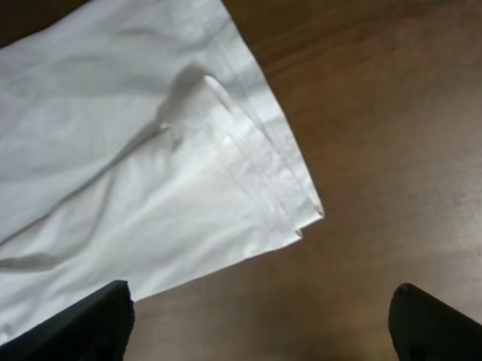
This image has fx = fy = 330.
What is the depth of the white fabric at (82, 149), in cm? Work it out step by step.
Physical size ~ 27.2 cm
Endpoints: (39, 33), (138, 299)
Apparent size = sqrt((138 - 39)**2 + (299 - 33)**2) = 284 px
Depth = focal length * physical size / apparent size = 330 * 27.2 / 284 = 31.6 cm
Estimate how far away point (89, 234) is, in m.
0.336
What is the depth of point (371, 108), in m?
0.250
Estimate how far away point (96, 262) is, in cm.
34.6
